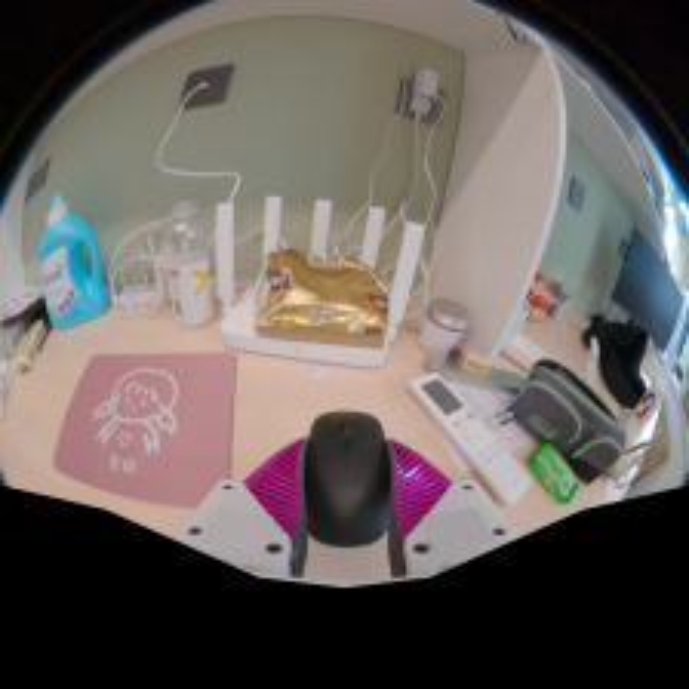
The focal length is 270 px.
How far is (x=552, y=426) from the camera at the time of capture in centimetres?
24.3

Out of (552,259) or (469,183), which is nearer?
(469,183)

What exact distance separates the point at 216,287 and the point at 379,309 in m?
0.293

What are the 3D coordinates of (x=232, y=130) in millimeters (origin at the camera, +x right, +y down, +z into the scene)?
(-184, -348, 301)

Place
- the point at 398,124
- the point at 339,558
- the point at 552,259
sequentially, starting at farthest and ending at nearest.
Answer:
the point at 552,259
the point at 398,124
the point at 339,558

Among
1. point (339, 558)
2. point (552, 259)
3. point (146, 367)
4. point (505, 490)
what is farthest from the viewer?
point (552, 259)

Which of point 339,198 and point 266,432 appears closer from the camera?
point 266,432

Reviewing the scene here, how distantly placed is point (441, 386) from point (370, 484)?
22.6 cm

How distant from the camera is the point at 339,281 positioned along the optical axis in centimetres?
30.8

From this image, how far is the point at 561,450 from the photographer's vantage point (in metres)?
0.233

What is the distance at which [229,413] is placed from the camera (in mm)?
263

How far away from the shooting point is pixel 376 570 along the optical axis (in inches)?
6.17

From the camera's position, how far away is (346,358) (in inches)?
13.33

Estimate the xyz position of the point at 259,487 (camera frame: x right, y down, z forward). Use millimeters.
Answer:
(-36, 61, 99)

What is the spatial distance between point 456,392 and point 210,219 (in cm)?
46.9

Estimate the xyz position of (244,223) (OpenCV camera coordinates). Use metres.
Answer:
(-0.174, -0.209, 0.410)

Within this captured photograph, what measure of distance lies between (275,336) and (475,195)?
1.247 feet

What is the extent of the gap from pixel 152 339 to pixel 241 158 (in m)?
0.322

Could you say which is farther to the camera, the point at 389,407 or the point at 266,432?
the point at 389,407

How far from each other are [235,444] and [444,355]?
0.968ft

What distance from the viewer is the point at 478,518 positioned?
72mm

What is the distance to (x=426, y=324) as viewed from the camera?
1.256 feet

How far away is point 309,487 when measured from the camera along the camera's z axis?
0.383ft
